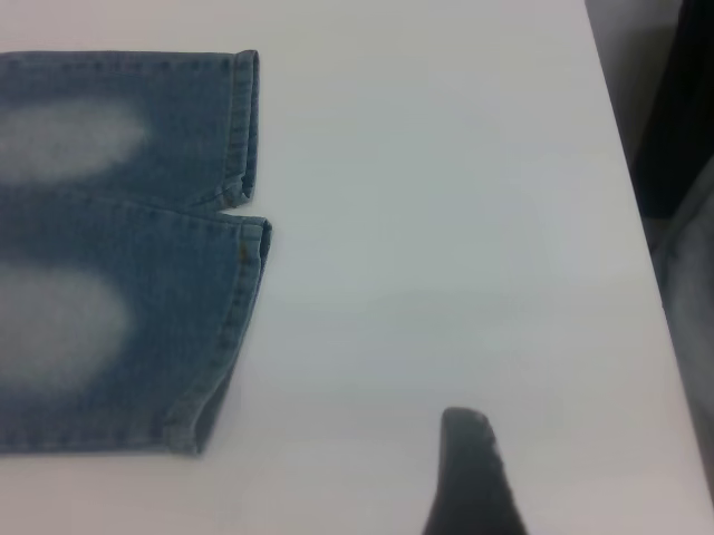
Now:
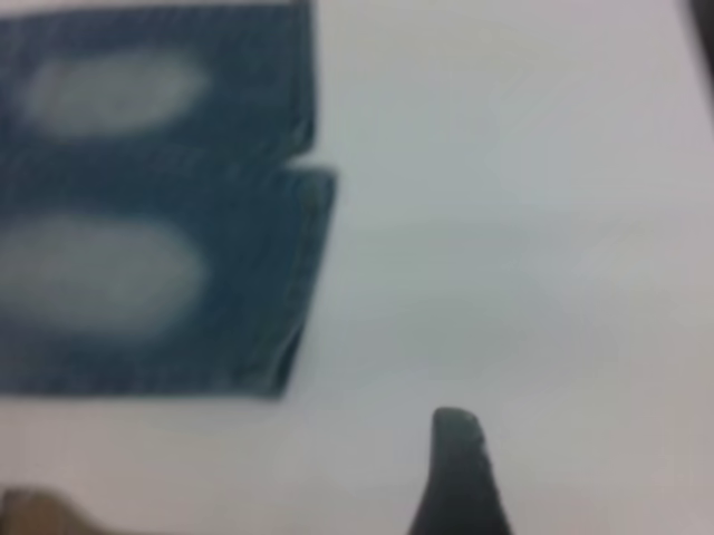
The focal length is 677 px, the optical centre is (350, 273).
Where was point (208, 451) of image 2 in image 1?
[120, 511]
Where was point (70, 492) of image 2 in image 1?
out of view
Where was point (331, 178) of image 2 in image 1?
[267, 228]
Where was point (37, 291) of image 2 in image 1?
out of view
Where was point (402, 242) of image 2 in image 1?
[335, 294]
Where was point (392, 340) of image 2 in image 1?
[321, 393]
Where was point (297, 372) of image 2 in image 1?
[221, 426]
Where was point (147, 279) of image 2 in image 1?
[68, 327]
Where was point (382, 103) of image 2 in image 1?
[319, 158]
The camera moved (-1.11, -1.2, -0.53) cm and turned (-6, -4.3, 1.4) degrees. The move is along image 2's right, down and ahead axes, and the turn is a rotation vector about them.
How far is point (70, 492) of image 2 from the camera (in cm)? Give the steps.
Same point in image 1: out of view, so can't triangulate
Depth by eye ≈ 41.3 cm
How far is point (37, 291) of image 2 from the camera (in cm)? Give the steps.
Same point in image 1: out of view, so can't triangulate
Depth by eye ≈ 47.6 cm
